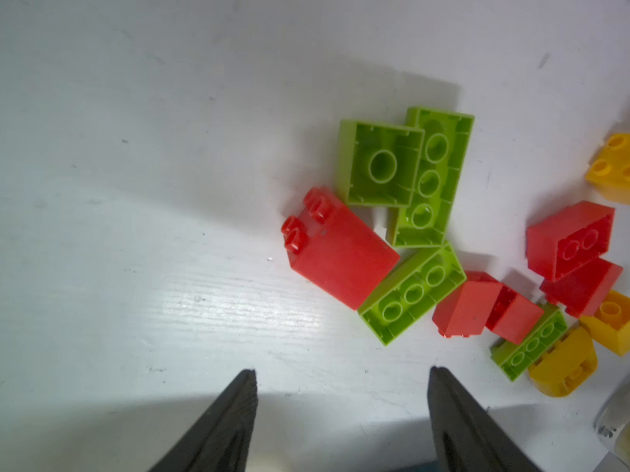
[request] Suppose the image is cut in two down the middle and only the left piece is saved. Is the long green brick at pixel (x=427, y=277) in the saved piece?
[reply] No.
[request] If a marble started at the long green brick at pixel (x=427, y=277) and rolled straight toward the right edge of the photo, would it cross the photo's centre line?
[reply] No.
